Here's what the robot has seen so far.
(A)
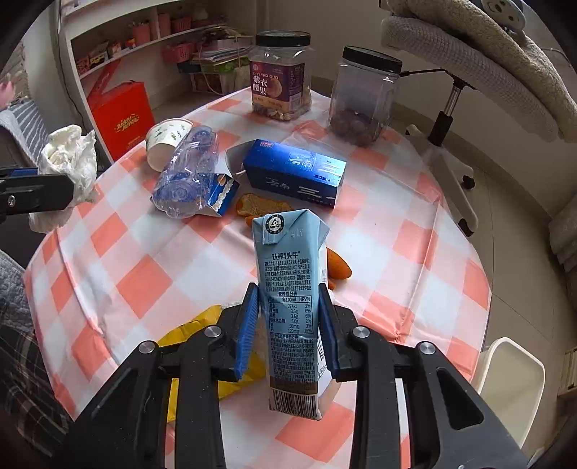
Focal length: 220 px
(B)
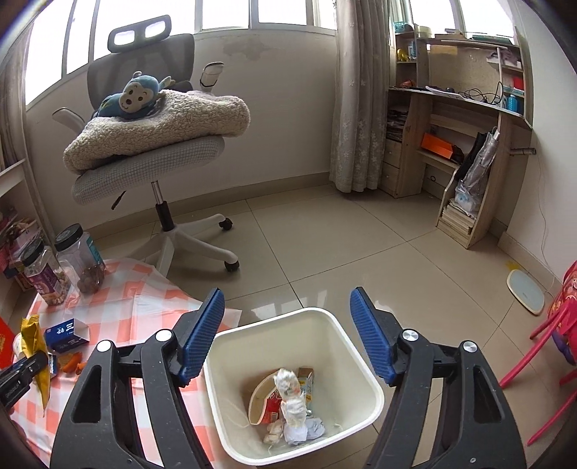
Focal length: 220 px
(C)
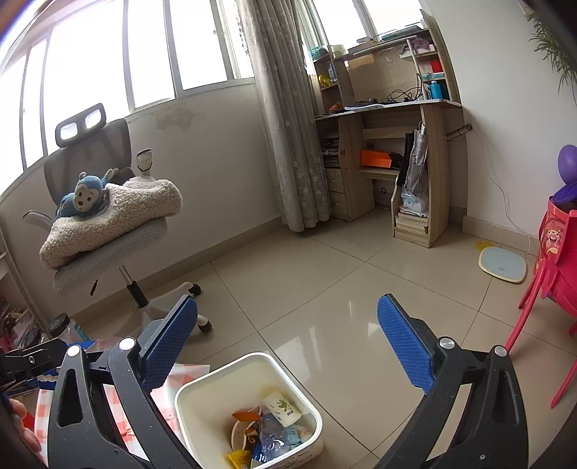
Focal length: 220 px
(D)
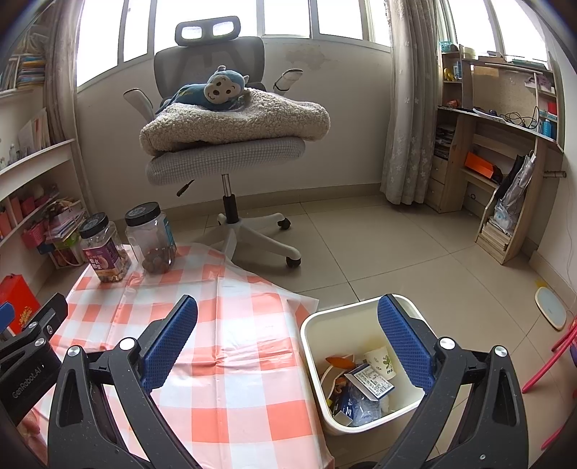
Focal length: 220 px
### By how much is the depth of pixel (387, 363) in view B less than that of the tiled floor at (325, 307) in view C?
77.7 centimetres.

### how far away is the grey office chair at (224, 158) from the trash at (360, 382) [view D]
61.3 centimetres.

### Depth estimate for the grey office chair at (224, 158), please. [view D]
51.5 centimetres.

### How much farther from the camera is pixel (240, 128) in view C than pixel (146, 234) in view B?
22.1 centimetres.

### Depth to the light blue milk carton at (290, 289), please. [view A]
10.7 centimetres.

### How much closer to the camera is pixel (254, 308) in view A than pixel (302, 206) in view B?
116.4 centimetres.

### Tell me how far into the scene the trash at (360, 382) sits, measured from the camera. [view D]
38.7 centimetres.

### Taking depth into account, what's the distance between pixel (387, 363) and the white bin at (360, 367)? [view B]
26.0 centimetres.

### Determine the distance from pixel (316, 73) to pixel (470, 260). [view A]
126.8 centimetres.

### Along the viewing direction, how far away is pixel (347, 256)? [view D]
95.1 centimetres.

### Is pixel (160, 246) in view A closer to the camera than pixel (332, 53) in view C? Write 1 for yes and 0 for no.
1

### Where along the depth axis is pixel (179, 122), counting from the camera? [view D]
46.6 centimetres.

